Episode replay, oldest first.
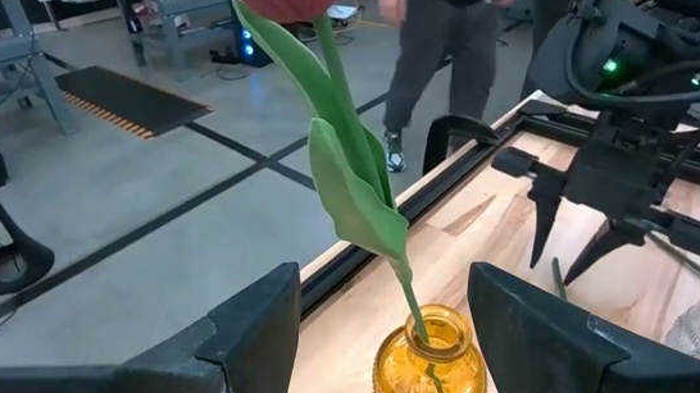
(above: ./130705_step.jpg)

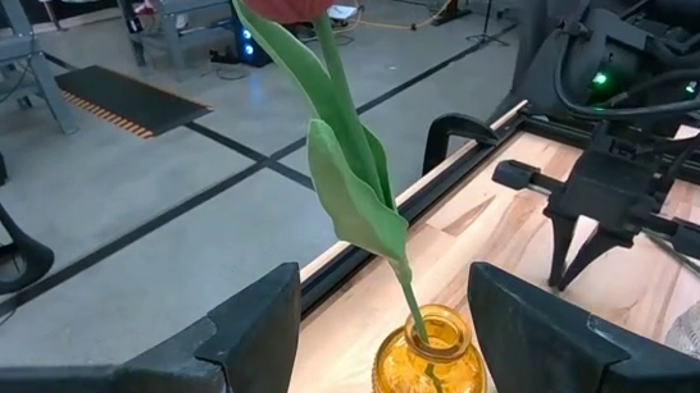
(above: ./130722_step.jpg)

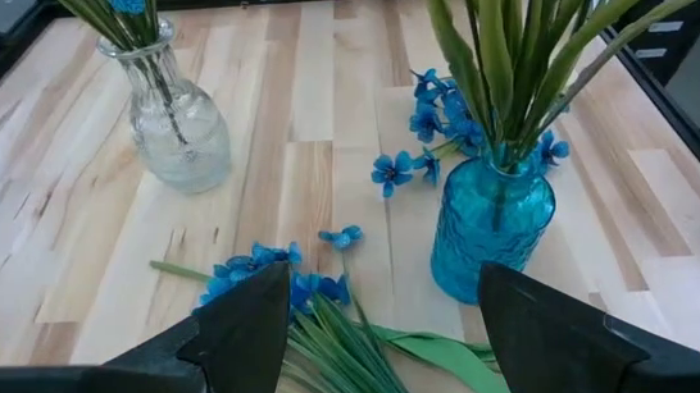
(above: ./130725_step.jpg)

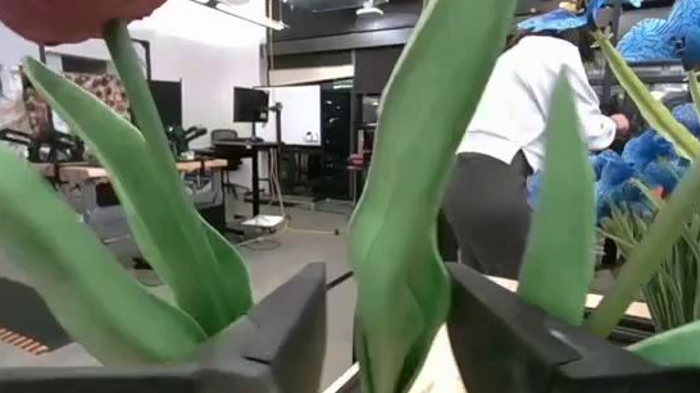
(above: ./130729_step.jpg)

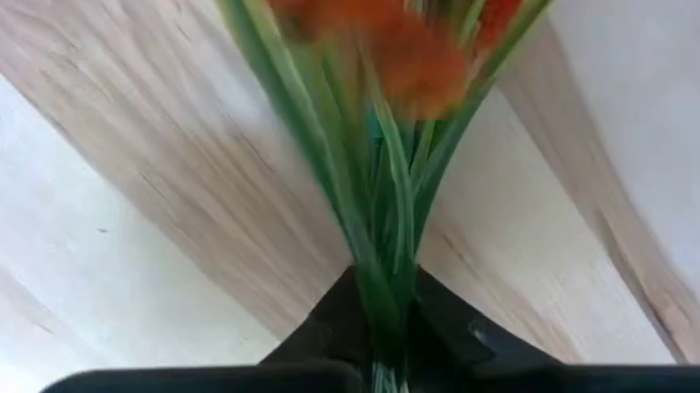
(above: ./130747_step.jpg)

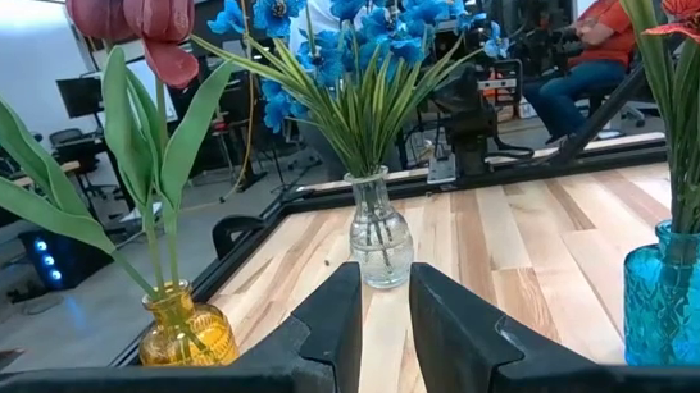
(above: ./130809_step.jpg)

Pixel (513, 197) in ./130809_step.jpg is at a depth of 0.66 metres.
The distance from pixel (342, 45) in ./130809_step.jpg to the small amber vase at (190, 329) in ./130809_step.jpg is 0.26 metres.
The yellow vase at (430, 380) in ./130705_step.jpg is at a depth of 0.21 metres.
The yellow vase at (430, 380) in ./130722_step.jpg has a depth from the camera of 0.21 metres.
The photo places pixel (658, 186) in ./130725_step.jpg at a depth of 0.34 metres.
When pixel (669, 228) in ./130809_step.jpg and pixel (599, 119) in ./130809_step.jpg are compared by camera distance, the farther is pixel (599, 119) in ./130809_step.jpg.
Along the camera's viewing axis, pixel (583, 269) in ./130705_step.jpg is 0.38 metres out.
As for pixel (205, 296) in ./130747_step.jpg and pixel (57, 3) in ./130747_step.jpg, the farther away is pixel (205, 296) in ./130747_step.jpg.
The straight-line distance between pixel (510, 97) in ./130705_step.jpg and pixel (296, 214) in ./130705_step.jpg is 1.82 metres.
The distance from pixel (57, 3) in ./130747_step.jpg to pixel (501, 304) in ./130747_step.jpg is 0.13 metres.
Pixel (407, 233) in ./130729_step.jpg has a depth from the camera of 0.10 metres.
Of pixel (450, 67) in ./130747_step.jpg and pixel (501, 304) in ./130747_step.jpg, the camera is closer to pixel (450, 67) in ./130747_step.jpg.
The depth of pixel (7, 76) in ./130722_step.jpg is 2.64 metres.
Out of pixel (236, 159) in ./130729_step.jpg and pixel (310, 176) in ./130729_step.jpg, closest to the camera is pixel (236, 159) in ./130729_step.jpg.
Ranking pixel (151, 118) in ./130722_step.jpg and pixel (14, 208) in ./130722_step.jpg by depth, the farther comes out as pixel (151, 118) in ./130722_step.jpg.
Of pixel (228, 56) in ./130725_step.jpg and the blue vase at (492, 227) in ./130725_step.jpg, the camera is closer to the blue vase at (492, 227) in ./130725_step.jpg.
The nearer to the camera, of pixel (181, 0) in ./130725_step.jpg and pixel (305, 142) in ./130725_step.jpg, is pixel (305, 142) in ./130725_step.jpg.
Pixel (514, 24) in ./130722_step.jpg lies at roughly 4.28 metres from the camera.
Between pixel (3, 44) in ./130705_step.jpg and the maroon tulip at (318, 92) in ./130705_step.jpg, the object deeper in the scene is pixel (3, 44) in ./130705_step.jpg.
